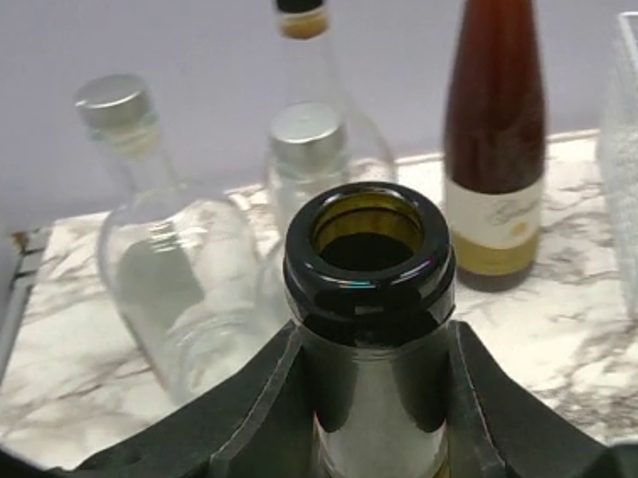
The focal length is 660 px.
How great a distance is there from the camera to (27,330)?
1.870 feet

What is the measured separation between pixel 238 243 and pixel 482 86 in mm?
179

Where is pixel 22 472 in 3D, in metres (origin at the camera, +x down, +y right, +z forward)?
(0.013, -0.017, 0.040)

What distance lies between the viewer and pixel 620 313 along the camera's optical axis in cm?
47.9

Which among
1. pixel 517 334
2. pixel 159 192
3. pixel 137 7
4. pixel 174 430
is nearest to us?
pixel 174 430

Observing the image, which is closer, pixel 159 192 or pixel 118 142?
pixel 118 142

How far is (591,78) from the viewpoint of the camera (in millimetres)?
625

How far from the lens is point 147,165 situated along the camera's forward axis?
363 millimetres

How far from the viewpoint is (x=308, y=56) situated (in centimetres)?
38.5

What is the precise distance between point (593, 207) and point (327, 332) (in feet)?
1.706

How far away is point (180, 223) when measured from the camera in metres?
0.392

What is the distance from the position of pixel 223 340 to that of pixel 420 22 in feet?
1.103

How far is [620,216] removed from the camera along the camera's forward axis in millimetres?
505

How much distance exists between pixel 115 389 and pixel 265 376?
43.5 centimetres

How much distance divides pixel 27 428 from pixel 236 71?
32.9cm

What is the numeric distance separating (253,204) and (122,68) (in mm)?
163

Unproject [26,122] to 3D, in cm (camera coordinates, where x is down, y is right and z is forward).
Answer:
(-10.2, -25.2, 61.4)

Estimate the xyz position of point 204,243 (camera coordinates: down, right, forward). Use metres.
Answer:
(0.003, -0.065, 0.398)

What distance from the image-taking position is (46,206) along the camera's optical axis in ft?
2.208

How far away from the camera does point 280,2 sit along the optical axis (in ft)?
1.201

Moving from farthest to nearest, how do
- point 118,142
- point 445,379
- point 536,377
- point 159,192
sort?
1. point 536,377
2. point 159,192
3. point 118,142
4. point 445,379

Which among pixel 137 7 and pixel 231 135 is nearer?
pixel 137 7

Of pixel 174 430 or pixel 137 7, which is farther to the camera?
pixel 137 7
